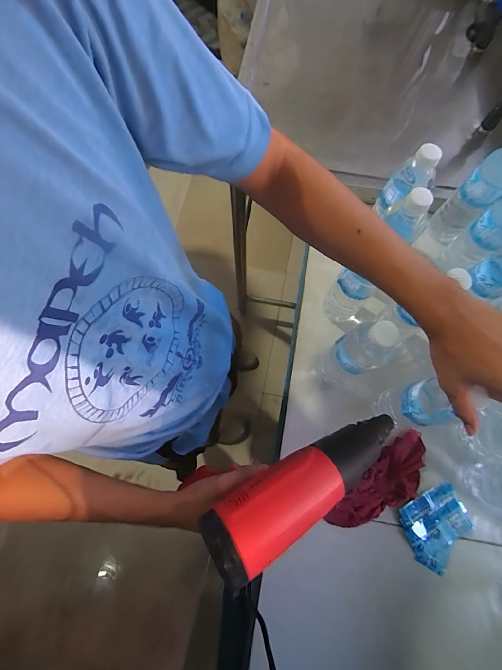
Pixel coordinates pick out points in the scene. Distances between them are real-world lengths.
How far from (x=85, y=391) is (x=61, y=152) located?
0.543 feet

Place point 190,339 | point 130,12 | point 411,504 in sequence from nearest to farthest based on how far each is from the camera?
point 130,12
point 190,339
point 411,504

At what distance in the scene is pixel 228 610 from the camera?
591 mm

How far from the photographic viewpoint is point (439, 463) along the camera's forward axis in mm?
509

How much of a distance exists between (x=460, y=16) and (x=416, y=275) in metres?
1.074

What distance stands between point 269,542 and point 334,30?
52.22 inches

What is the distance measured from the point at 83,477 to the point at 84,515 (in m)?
0.042

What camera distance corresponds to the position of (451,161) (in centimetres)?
73.2

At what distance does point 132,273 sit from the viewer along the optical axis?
0.786ft

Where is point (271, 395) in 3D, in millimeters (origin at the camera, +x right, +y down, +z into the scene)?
(96, 287, 1457)

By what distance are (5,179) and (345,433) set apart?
388 mm

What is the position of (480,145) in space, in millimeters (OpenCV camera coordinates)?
(506, -417, 678)

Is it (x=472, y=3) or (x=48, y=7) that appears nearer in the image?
(x=48, y=7)

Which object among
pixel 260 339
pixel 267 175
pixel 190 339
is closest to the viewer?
pixel 267 175

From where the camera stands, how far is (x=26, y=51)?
147mm

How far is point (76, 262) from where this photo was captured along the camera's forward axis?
0.642ft

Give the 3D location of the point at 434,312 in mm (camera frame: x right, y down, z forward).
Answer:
(176, -22, 296)

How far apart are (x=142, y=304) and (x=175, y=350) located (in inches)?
3.54

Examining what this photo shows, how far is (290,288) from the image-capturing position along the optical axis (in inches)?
63.27

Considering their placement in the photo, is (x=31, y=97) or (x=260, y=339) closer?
(x=31, y=97)

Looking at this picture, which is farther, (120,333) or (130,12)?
(120,333)

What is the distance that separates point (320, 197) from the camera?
12.29 inches

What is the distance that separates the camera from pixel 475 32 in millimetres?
760
